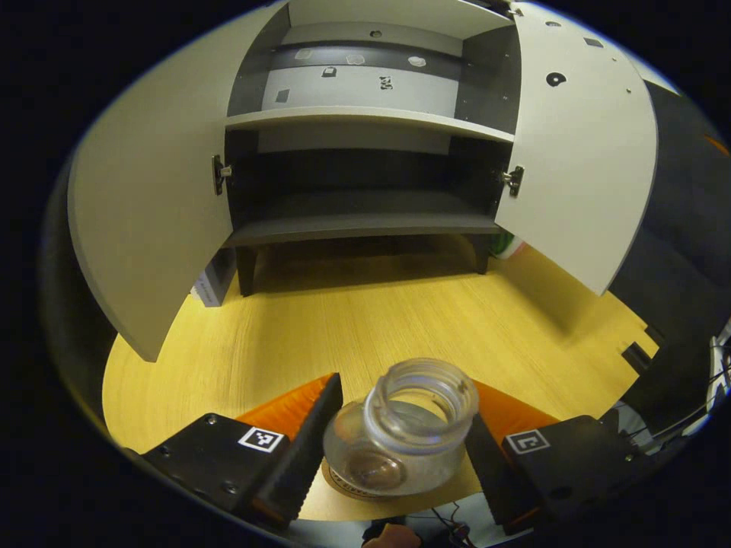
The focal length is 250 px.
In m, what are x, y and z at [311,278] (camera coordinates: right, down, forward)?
(-0.097, 0.010, 0.431)

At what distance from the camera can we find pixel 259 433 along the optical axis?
72mm

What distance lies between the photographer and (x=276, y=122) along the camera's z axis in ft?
0.916

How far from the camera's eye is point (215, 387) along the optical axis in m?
0.229

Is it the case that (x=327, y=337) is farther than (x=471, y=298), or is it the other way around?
(x=471, y=298)

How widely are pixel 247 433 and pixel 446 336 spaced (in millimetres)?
301

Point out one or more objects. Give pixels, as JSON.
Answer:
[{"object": "glass bottle", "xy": [400, 430]}, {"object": "coaster", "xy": [350, 485]}]

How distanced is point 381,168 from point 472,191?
0.746ft

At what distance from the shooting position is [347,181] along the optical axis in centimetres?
54.3

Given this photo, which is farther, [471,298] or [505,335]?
[471,298]

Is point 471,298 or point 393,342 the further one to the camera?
point 471,298

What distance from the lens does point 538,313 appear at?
35.2 cm

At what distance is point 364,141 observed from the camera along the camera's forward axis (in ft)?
1.599

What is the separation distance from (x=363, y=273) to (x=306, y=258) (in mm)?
129

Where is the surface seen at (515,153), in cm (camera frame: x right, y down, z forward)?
(24.0, -23.3, 30.0)

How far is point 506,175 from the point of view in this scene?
0.321 m

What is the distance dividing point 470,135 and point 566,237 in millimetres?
290

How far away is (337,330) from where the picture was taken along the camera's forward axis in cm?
32.9
